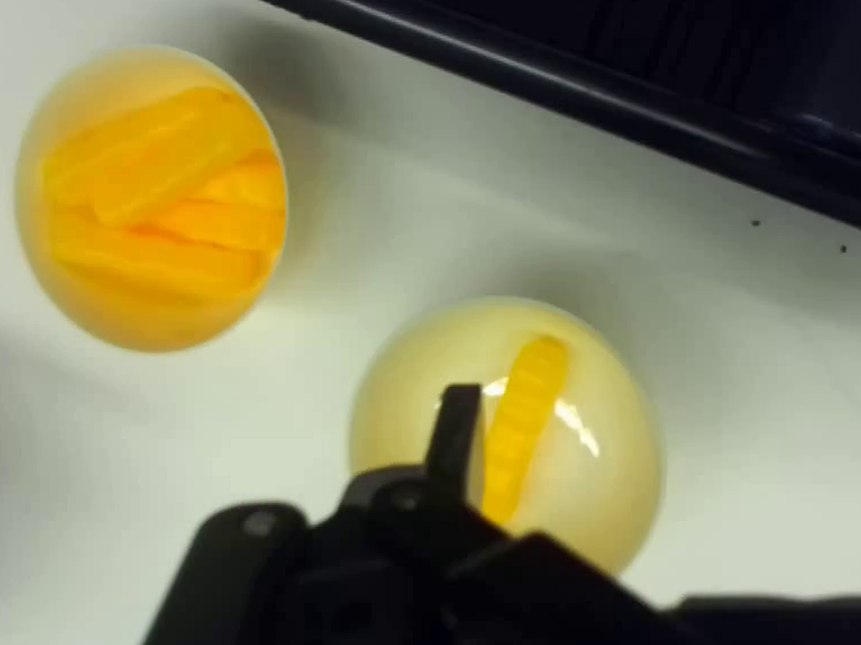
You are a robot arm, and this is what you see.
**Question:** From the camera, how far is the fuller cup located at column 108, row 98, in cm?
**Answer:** Around 23.4 centimeters.

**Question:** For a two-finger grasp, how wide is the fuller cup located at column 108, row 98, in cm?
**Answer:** 7.6 centimeters or so.

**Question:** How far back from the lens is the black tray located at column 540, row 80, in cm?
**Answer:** It's about 20.3 centimeters away.

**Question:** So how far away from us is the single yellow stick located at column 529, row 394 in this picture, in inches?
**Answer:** 8.6 inches, roughly.

